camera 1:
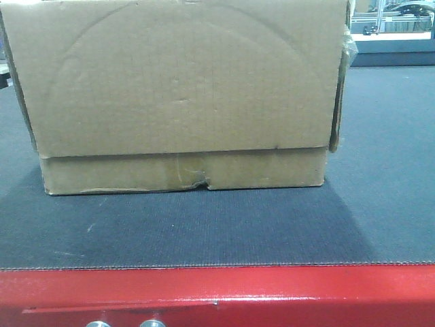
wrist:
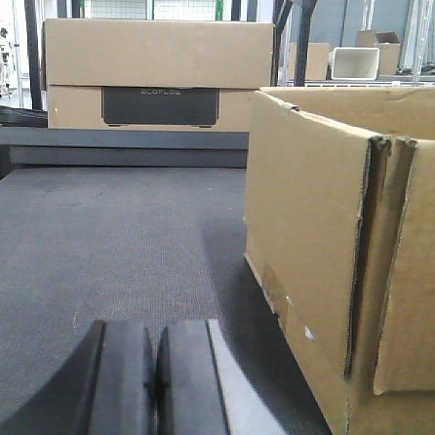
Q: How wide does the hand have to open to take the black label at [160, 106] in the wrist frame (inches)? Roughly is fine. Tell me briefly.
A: It measures about 3 in.
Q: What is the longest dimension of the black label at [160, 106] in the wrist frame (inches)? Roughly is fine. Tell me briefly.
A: About 10 in, I think.
